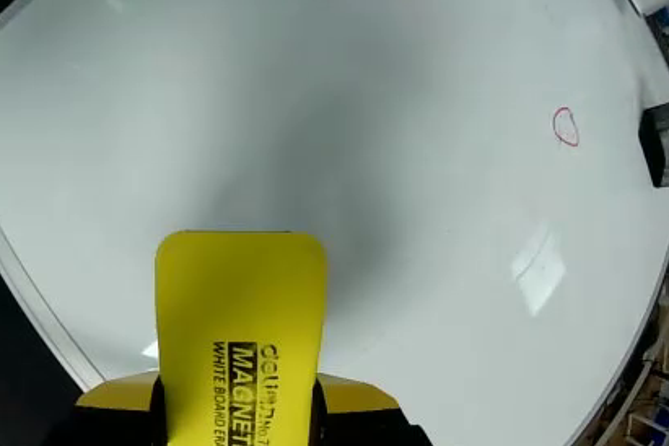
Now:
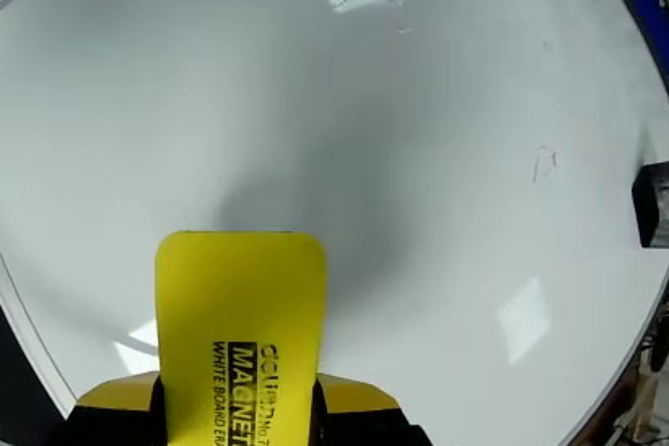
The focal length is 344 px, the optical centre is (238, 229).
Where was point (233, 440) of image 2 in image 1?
moved
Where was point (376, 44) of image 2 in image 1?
[370, 29]
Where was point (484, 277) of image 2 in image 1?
[497, 238]
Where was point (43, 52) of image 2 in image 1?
[41, 76]
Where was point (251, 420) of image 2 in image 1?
moved
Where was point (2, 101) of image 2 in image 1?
[6, 130]
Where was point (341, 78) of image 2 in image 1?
[342, 67]
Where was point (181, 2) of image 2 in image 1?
[175, 9]
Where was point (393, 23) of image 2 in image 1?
[382, 6]
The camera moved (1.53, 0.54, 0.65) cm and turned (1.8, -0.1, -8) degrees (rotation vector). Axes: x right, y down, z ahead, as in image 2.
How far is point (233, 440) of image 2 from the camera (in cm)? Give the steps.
Same point in image 1: it moved, so can't triangulate
Depth ≈ 8.5 cm
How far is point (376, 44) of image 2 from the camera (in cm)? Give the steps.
Same point in image 1: (370, 29)
Lens distortion: too large to triangulate
Depth ≈ 17.1 cm
